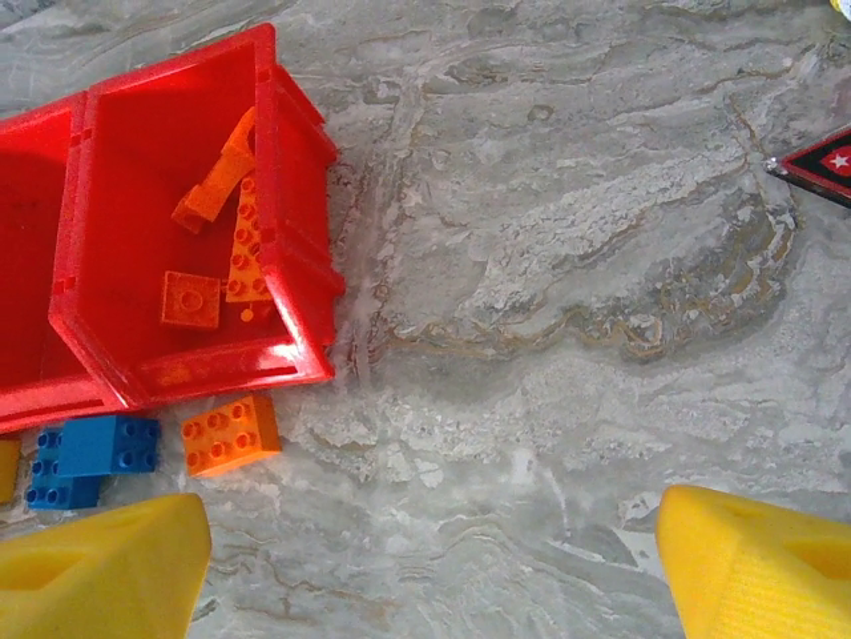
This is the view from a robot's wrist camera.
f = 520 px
Trimming the image from the bottom edge upward, which of the orange arch located at 218,173 or the orange brick located at 233,434 stays visible longer?
The orange arch.

If the orange arch located at 218,173 were pushed to the left in the image, would it end up nearer the photo's centre?
No.

